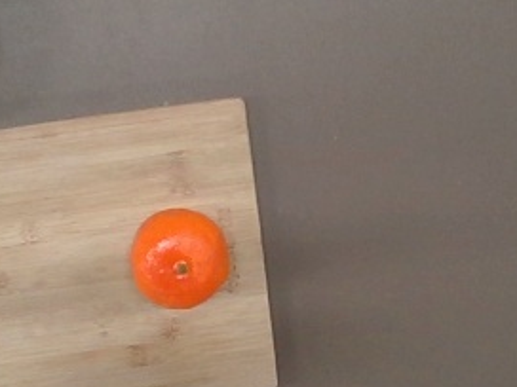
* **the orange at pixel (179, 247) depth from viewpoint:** 0.521 meters
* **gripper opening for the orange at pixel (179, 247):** 0.071 meters
